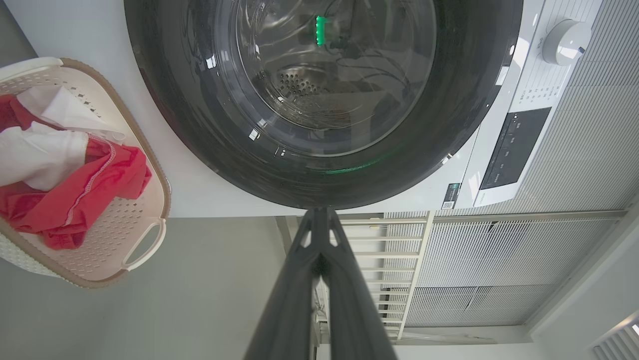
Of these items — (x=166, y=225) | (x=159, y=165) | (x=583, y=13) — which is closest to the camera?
(x=583, y=13)

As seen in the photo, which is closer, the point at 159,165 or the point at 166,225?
the point at 159,165

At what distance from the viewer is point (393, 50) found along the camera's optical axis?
0.347 meters

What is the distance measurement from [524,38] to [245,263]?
119.0cm

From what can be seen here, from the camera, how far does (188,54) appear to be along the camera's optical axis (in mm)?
319

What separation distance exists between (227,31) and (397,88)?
0.263m

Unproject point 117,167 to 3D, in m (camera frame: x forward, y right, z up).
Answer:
(0.310, -0.262, 0.009)

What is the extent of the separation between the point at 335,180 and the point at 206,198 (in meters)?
0.274

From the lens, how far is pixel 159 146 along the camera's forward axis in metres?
0.432

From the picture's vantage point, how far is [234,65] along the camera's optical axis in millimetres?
380

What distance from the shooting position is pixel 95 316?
44.1 cm

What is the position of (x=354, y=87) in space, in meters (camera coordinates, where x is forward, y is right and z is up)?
(0.390, 0.056, 0.138)

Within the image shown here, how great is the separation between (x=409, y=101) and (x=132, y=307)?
0.700 meters

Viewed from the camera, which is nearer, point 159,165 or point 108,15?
point 108,15

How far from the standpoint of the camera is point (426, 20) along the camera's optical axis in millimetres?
315

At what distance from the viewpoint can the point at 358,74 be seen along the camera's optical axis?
37.9 cm

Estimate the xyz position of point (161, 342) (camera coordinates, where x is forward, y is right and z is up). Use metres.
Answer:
(0.601, -0.402, -0.429)

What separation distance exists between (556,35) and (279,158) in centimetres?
42.8

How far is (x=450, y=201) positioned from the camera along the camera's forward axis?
47.7 centimetres

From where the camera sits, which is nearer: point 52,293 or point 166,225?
point 52,293

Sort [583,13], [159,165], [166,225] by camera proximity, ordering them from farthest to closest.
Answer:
[166,225] > [159,165] > [583,13]

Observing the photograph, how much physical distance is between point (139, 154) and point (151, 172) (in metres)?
0.125

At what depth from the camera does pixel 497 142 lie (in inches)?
15.88
